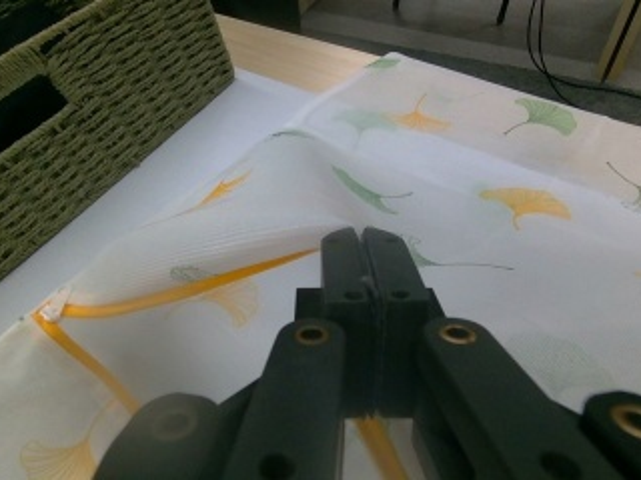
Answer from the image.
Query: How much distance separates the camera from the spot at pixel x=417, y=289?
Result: 86 millimeters
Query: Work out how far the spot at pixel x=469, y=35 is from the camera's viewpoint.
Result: 1524 millimeters
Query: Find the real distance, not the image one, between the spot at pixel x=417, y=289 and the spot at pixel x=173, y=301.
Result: 231 millimeters
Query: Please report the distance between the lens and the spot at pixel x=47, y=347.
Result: 280 millimeters
